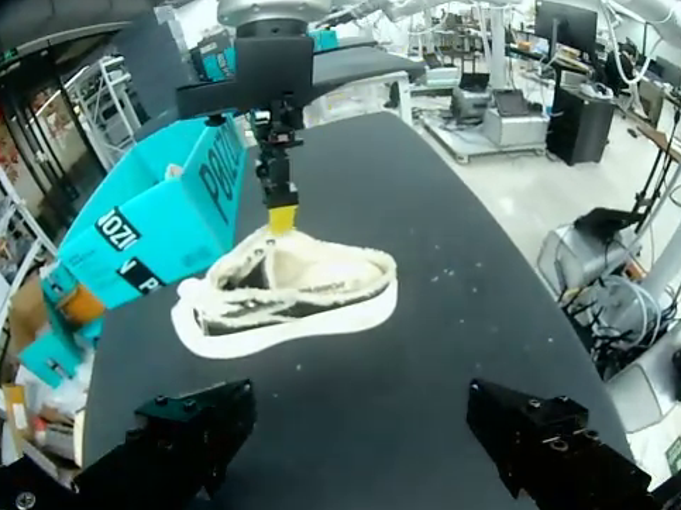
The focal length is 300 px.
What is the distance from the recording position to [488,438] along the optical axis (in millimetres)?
77

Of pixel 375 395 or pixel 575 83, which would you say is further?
pixel 575 83

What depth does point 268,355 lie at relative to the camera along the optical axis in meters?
0.307

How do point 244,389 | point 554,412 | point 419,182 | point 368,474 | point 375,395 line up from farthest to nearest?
1. point 419,182
2. point 375,395
3. point 368,474
4. point 244,389
5. point 554,412

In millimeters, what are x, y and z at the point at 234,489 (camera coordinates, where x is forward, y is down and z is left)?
(208, 222, 108)

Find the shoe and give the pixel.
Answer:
[286,293]

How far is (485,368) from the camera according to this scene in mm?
245

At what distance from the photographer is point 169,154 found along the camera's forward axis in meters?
0.639

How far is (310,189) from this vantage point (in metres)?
0.508

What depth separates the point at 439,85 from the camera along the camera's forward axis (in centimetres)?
270.9

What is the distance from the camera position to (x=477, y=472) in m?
0.181

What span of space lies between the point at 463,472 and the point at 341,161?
530 mm

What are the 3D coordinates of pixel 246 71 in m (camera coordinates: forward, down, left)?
(0.191, -0.143, 0.074)

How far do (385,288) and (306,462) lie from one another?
18.4cm

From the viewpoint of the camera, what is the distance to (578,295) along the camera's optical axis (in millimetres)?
786

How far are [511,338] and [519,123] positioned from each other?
189.3 centimetres

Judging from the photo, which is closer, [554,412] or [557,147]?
[554,412]

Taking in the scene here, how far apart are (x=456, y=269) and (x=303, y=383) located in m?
0.214
